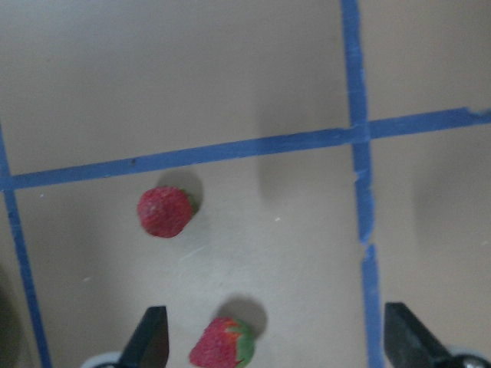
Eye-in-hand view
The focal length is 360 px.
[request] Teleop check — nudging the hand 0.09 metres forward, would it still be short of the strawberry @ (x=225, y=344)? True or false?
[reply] false
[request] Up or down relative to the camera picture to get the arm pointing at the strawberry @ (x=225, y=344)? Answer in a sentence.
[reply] In the camera picture, the vertical way to aim at the strawberry @ (x=225, y=344) is down.
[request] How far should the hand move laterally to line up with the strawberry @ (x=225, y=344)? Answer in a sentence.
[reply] Lining my fingers up with the strawberry @ (x=225, y=344) takes a sideways move of 0.024 metres left.
